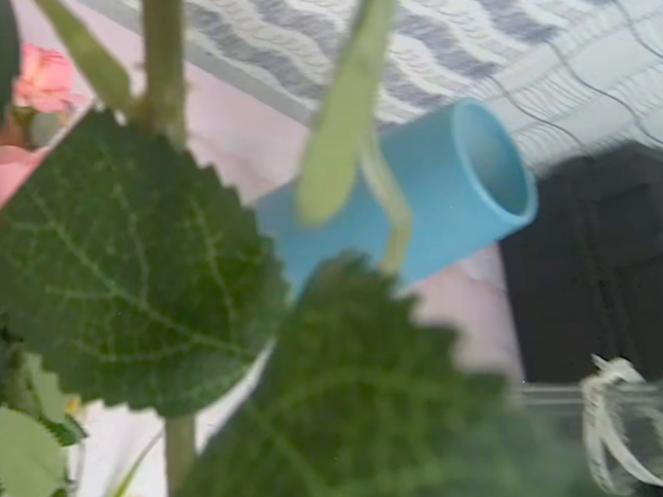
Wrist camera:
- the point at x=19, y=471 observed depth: 0.267 m
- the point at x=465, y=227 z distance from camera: 0.364 m
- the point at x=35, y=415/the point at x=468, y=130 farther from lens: the point at x=468, y=130
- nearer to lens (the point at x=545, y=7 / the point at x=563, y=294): the point at x=545, y=7
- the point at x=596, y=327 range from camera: 0.721 m
